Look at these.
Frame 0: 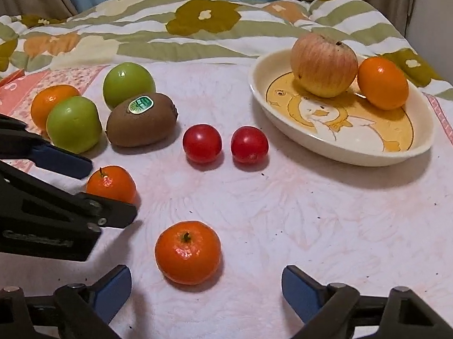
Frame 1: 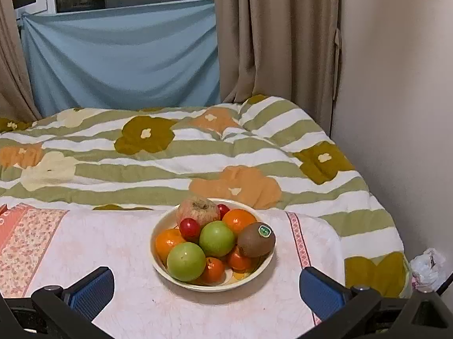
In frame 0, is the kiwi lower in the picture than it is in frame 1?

No.

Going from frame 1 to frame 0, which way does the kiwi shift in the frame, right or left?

Left.

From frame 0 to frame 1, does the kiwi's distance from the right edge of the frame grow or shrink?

Shrink.

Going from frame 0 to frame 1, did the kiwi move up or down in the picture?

Down.

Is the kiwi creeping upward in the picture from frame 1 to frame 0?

Yes.

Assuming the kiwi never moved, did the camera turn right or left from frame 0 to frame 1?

Left.

